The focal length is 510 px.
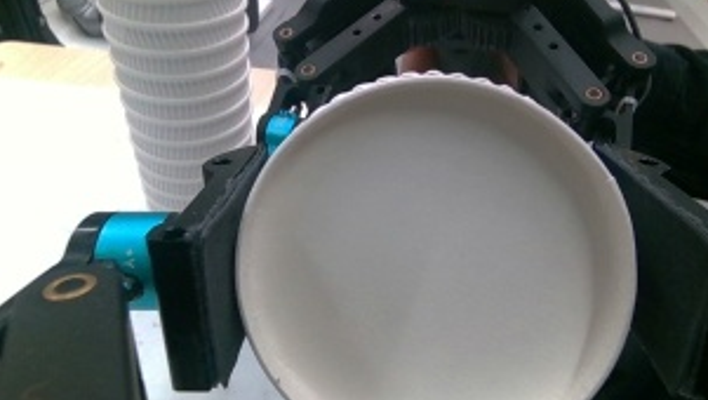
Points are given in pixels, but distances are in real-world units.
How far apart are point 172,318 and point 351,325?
2.8cm

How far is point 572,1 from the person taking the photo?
0.569 ft

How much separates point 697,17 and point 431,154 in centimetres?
318.8

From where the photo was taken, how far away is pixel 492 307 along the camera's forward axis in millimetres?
86

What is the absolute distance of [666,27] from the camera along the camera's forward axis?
241.6cm

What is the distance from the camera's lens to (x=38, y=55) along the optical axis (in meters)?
0.617

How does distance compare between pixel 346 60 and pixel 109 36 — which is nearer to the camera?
pixel 346 60

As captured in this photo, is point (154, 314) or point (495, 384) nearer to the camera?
point (495, 384)

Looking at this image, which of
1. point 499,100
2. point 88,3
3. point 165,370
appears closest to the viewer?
point 499,100

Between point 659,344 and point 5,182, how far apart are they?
502mm

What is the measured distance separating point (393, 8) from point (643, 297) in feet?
0.447

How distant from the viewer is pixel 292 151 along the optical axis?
0.087m

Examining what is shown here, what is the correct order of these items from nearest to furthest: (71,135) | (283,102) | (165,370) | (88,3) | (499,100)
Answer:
(499,100) < (283,102) < (165,370) < (71,135) < (88,3)

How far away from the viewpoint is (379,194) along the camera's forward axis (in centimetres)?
8.7

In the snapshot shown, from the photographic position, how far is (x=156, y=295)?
0.078 metres

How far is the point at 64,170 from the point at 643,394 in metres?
0.501

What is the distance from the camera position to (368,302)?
3.46 inches

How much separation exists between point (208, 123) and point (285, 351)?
241 millimetres

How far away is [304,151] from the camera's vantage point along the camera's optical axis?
3.44 inches

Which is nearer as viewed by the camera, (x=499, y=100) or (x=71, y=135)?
(x=499, y=100)

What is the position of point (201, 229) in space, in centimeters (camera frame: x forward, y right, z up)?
(7.7, -2.2, -0.4)

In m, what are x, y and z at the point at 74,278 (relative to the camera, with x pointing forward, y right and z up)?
(0.069, -0.037, -0.010)

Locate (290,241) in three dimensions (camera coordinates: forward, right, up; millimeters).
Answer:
(88, -11, -7)
